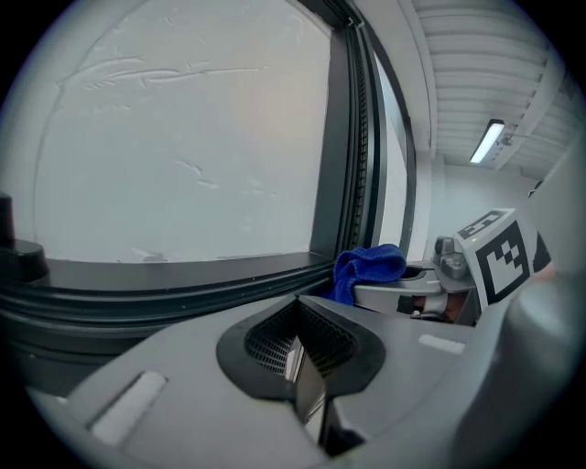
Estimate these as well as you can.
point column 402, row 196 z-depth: 116.6cm
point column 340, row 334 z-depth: 6.1cm
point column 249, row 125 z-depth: 14.2cm
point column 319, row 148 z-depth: 23.4cm
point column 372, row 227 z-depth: 21.9cm
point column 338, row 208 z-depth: 22.0cm
